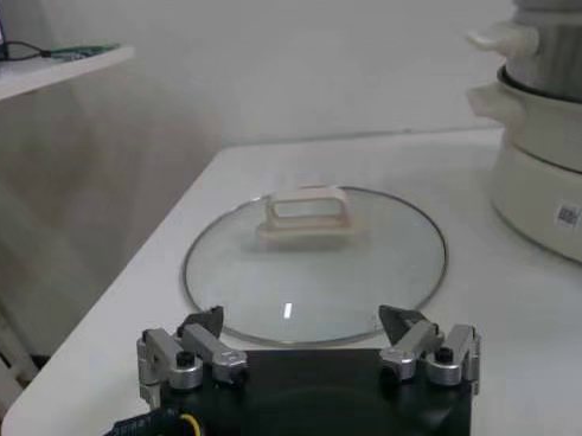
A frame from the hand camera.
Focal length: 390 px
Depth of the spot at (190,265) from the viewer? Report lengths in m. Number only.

0.434

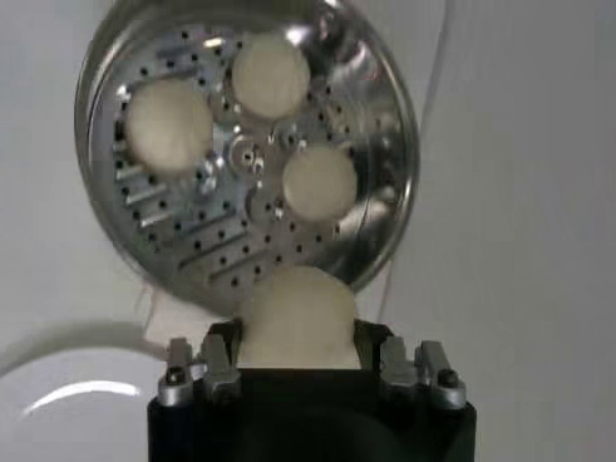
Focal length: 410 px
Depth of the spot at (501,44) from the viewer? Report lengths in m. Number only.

0.603

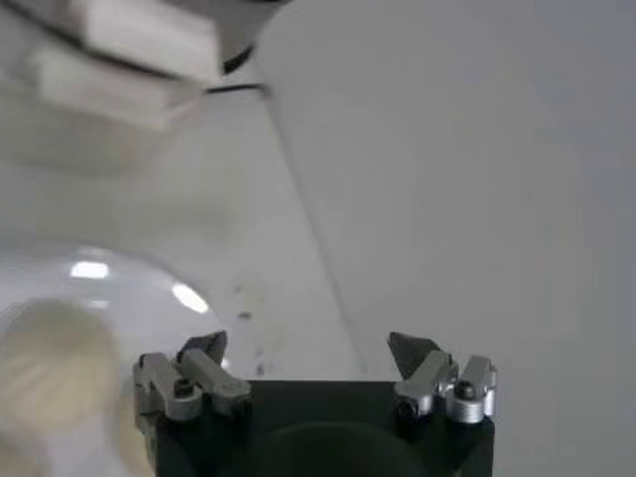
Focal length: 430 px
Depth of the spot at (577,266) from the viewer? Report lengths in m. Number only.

0.388

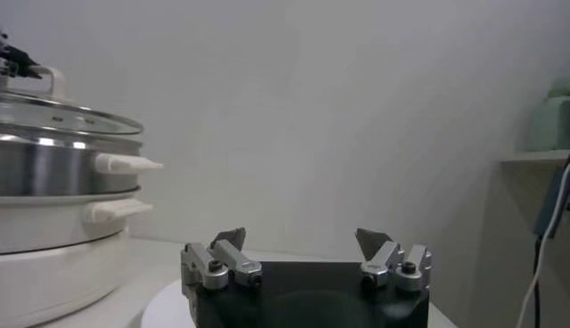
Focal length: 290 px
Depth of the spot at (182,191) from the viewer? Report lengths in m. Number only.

0.707

